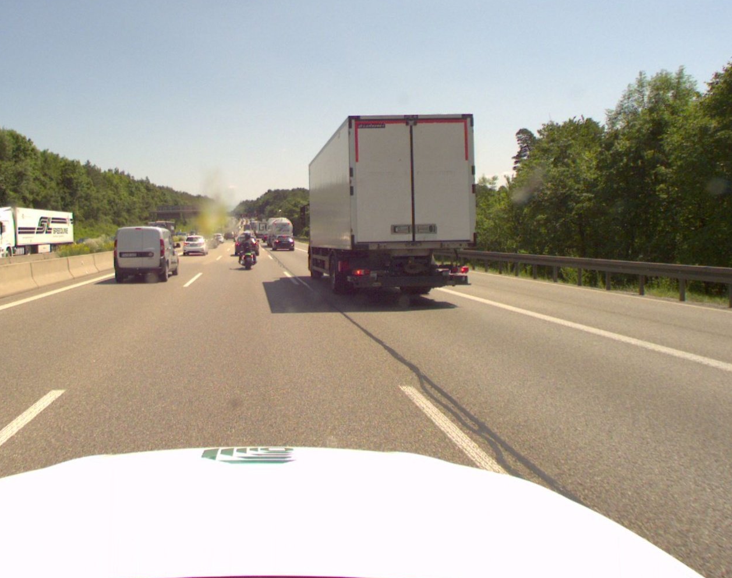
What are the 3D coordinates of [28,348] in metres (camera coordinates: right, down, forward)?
(-4.62, 0.84, 7.04)

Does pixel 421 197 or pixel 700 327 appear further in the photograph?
pixel 421 197

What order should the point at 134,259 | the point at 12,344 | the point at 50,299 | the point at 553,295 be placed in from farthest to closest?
the point at 134,259
the point at 553,295
the point at 50,299
the point at 12,344

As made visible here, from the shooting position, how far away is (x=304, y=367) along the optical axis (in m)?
6.57

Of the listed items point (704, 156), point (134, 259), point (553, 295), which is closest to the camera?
point (553, 295)

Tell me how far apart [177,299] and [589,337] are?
28.2 ft

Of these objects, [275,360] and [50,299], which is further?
[50,299]

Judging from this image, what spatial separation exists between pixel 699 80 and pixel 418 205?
70.6ft

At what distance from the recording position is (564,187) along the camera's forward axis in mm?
29057

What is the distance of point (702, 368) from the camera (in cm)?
719

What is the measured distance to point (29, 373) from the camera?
5.80 metres

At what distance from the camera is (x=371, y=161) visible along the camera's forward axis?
11.5 metres

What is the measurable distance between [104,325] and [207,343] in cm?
274

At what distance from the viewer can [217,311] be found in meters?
10.9

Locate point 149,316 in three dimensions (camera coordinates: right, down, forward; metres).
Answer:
(-4.13, 0.55, 10.17)

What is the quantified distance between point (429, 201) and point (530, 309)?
110 inches

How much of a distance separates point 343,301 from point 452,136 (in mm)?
4177

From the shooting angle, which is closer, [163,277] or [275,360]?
[275,360]

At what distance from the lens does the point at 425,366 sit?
685 cm

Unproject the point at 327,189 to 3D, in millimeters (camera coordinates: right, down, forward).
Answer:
(-1119, -2586, 14847)

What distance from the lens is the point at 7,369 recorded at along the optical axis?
19.4 ft

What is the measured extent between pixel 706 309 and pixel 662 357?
5.49m

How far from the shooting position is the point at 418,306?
12.1m
